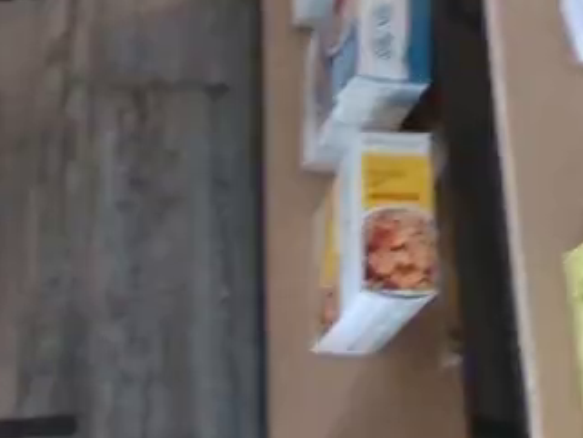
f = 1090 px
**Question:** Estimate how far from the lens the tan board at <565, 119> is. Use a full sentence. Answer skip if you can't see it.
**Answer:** The distance from the camera to the tan board at <565, 119> is 373 mm.

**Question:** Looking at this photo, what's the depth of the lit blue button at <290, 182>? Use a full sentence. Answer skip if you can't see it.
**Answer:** skip

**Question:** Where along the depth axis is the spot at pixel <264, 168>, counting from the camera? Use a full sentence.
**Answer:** The distance from the camera to the spot at pixel <264, 168> is 1081 mm.

